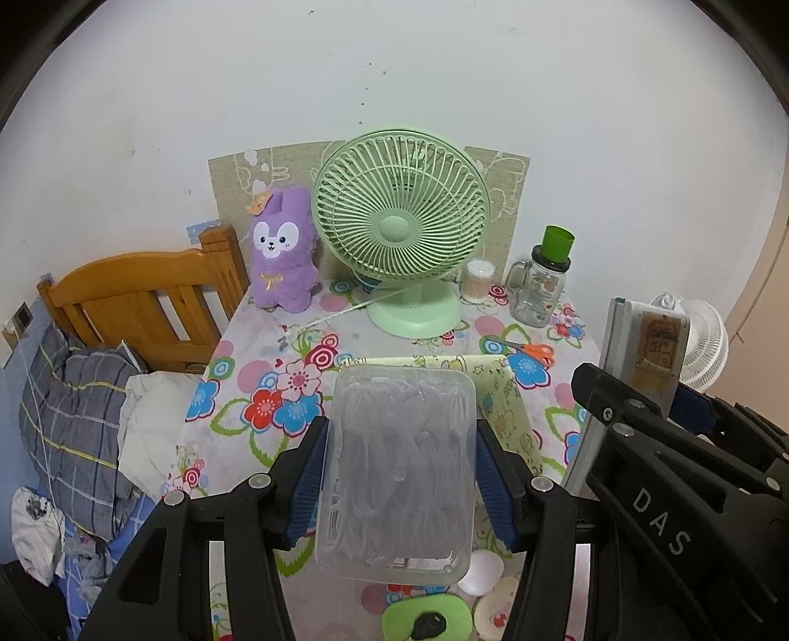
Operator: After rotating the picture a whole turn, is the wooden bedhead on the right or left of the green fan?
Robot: left
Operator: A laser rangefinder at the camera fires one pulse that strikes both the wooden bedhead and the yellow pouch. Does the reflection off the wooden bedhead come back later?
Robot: yes
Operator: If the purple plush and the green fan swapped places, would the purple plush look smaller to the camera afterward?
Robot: no
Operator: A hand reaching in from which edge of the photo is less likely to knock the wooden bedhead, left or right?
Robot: right
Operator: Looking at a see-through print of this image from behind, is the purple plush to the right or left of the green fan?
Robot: right
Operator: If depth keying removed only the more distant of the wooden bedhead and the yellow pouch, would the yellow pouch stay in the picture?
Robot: yes
